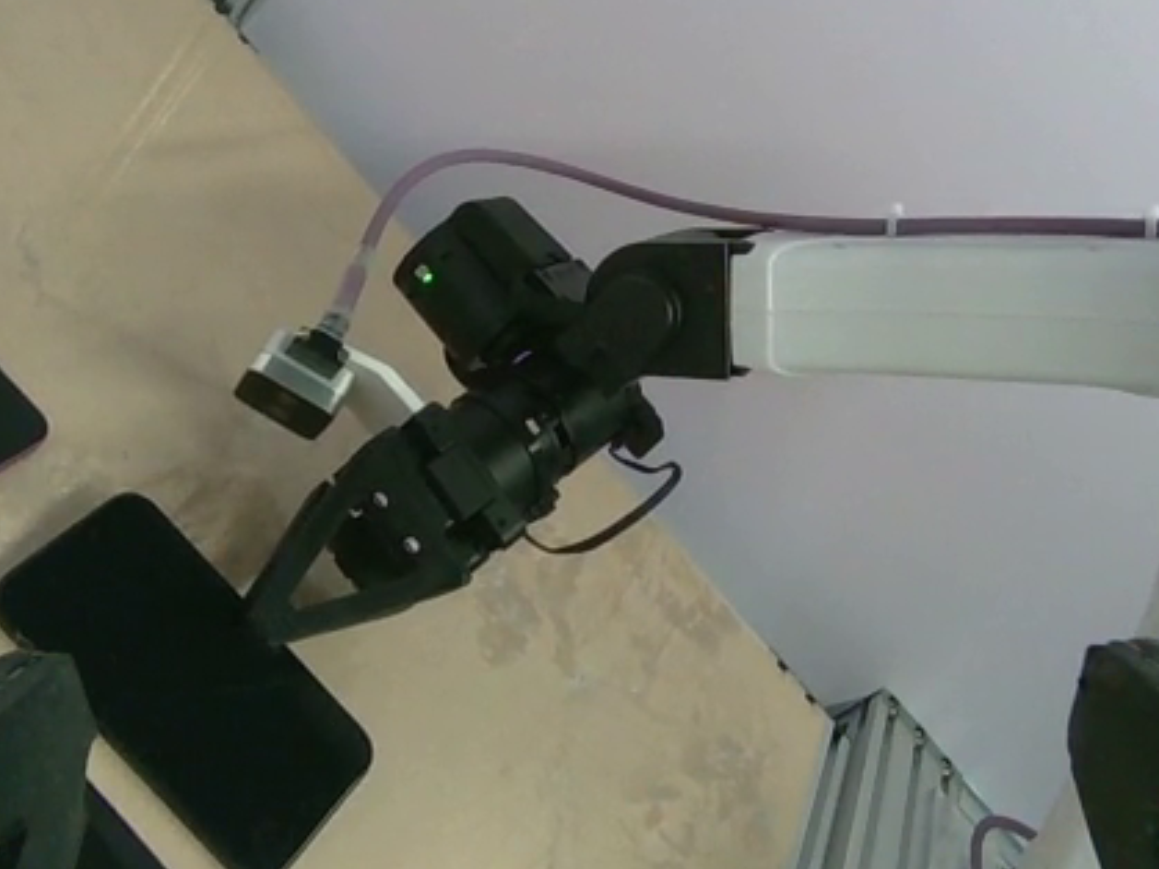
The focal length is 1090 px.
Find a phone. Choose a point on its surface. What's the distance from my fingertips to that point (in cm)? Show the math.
Where the fingertips would meet: pixel (577, 707), depth ≈ 9.5 cm
Phone: pixel (217, 715), depth ≈ 40.9 cm
Forward = object depth − fingertip depth = 40.9 − 9.5 = 31.4 cm
Right of the fingertips ≈ -13.3 cm
Down from the fingertips ≈ 11.5 cm
Distance = √(forward² + right² + down²) = √(31.4² + (-13.3)² + 11.5²) = 36.0 cm
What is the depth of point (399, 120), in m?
0.818
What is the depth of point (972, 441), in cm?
72.6
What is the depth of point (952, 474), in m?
0.736
